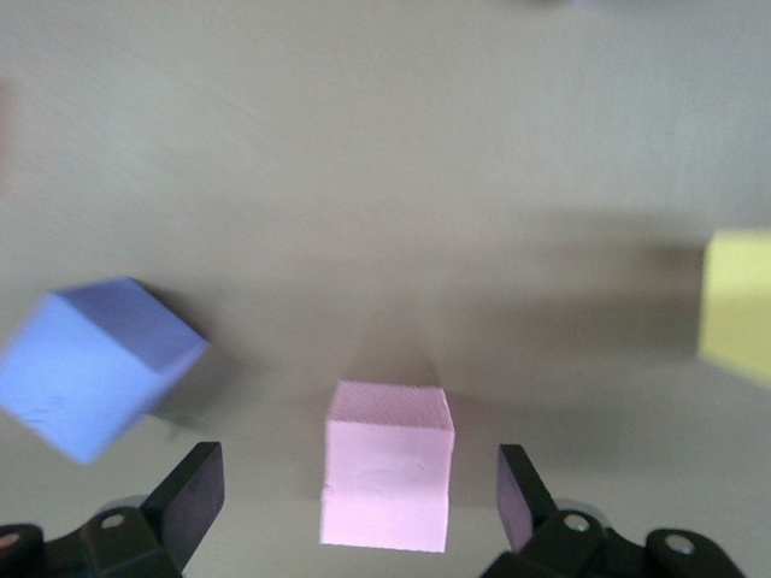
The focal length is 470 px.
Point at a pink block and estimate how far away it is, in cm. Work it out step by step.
Location: (389, 432)
Endpoints: (381, 547), (393, 386)
Size in the image = √((393 - 381)² + (547 - 386)²) = 161 px
Real size ≈ 8.0 cm
Depth = focal length · real size / size in the image = 470 · 8.0 / 161 = 23.4 cm
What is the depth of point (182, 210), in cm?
25.5
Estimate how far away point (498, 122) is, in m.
0.243
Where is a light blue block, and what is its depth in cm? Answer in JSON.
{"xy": [94, 358], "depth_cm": 21.0}
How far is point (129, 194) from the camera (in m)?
0.254
